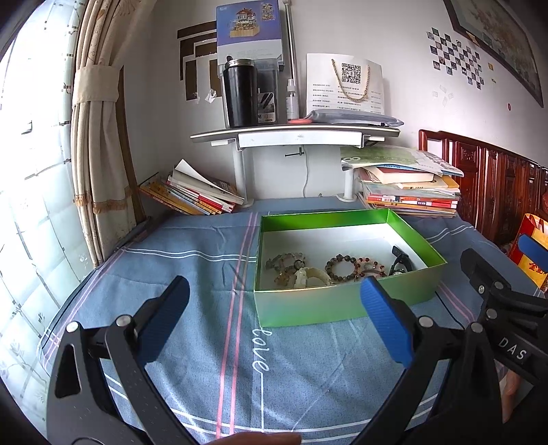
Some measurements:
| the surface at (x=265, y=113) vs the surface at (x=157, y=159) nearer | surface at (x=265, y=113) |
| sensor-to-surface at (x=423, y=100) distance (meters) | 0.567 |
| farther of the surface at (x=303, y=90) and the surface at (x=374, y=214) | surface at (x=303, y=90) |
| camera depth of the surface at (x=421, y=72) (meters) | 0.516 |
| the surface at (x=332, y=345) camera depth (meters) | 0.221 |
